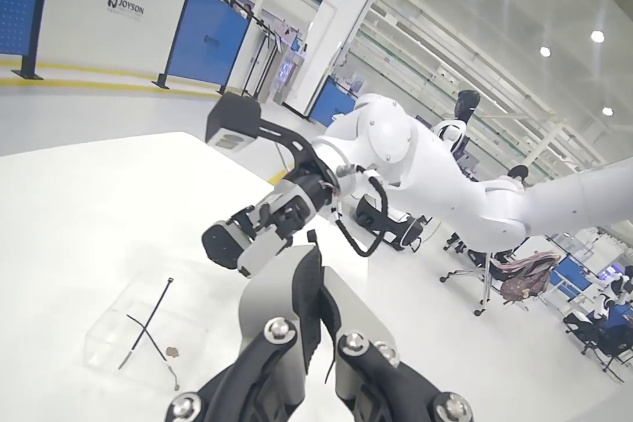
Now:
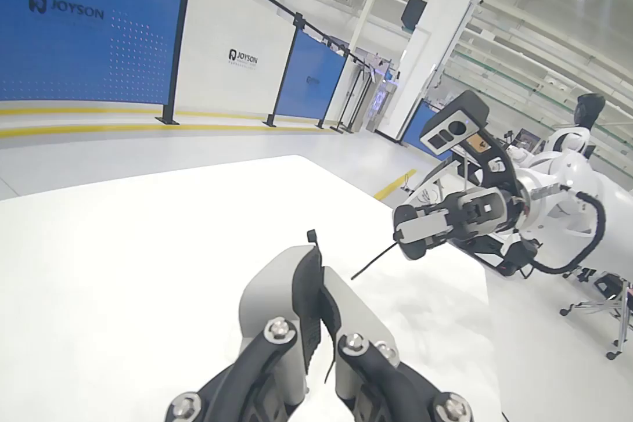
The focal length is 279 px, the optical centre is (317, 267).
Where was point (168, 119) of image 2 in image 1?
[29, 73]
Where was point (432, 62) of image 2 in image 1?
[339, 39]
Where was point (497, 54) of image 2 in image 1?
[399, 40]
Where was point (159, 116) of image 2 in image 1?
[17, 69]
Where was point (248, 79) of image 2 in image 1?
[133, 31]
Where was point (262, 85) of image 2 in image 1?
[152, 39]
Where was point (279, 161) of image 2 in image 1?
[163, 143]
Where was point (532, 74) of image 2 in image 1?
[427, 64]
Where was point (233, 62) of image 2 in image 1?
[114, 10]
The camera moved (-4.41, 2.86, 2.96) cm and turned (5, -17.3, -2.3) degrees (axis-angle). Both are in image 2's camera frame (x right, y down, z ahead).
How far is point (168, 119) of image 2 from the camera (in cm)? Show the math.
Same point in image 1: (29, 73)
Lens distortion: too large to triangulate
Depth ≈ 218.9 cm
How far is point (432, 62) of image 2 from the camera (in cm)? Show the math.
Same point in image 1: (339, 39)
Lens distortion: too large to triangulate
Depth ≈ 366.0 cm
